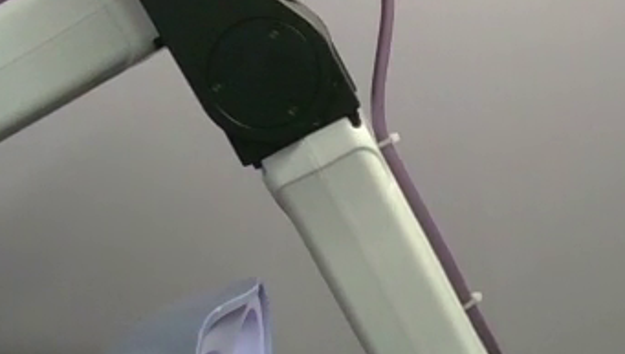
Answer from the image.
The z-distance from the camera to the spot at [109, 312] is 31 in.
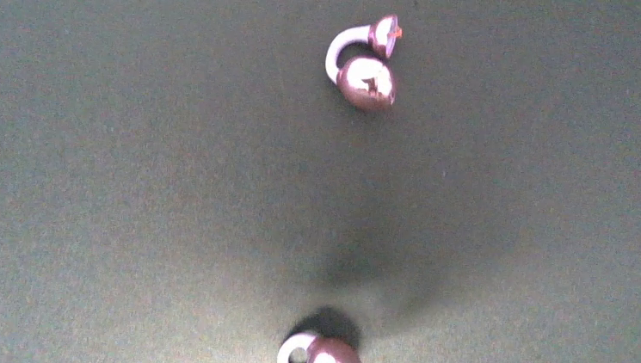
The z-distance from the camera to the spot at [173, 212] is 5 in.
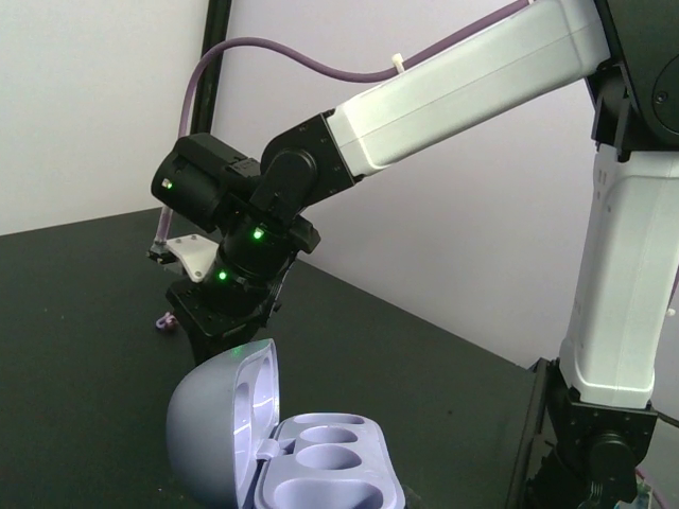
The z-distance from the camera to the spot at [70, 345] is 18 in.
